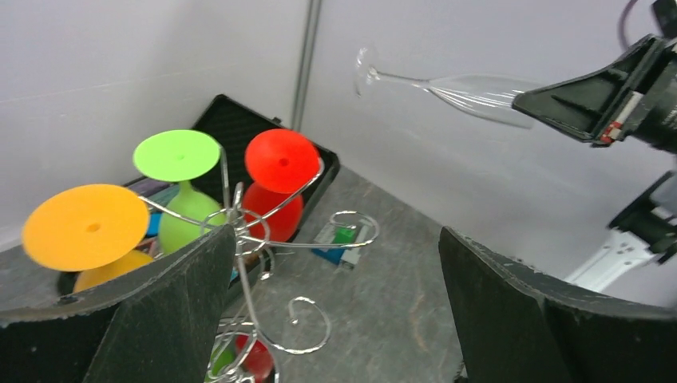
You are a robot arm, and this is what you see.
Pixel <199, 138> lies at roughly 0.347 meters from the camera.
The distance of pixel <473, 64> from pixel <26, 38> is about 0.764 meters.
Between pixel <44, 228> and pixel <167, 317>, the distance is 0.221 meters.
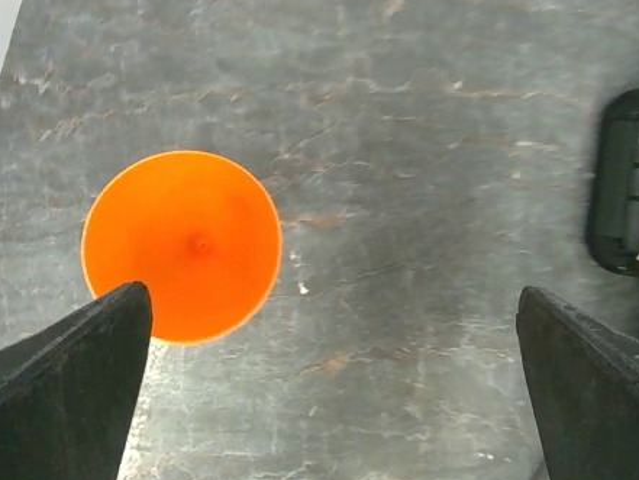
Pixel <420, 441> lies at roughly 0.450 meters from the camera.
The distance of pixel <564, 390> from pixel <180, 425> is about 0.357 meters.
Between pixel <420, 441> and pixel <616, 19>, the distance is 0.352 meters.
